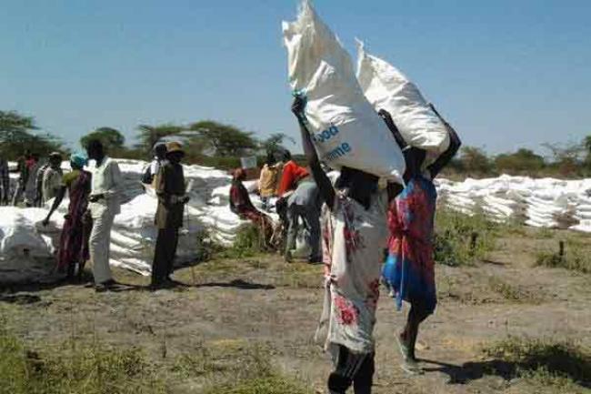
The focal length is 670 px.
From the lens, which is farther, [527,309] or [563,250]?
[563,250]

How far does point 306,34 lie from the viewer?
3.20 m

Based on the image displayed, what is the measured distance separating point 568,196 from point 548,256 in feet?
16.1

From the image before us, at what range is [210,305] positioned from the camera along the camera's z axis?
20.0 ft

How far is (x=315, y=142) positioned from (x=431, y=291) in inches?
53.5

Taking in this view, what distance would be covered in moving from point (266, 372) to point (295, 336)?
133cm

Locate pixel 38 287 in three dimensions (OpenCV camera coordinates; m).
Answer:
(-2.58, 0.90, 6.77)

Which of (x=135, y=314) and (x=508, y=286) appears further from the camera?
(x=508, y=286)

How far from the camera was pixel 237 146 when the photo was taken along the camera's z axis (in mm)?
31156

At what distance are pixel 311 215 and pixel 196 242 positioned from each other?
146cm

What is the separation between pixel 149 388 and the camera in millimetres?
3480

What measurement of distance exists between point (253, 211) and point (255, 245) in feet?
1.94

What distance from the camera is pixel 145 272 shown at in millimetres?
7492

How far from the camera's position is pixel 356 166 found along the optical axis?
310 centimetres

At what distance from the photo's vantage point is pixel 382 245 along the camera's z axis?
3150 mm

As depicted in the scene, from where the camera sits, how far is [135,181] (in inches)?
473

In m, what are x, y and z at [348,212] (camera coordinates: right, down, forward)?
(0.25, 0.07, 3.11)

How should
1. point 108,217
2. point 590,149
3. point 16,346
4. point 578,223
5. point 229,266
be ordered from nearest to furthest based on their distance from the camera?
1. point 16,346
2. point 108,217
3. point 229,266
4. point 578,223
5. point 590,149

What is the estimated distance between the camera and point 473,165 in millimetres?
37750

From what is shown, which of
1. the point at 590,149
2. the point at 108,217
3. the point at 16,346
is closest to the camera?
the point at 16,346

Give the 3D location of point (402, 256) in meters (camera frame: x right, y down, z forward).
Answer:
(0.63, 0.35, 3.96)

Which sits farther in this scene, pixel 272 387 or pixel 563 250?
pixel 563 250

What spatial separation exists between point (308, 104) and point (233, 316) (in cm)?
295
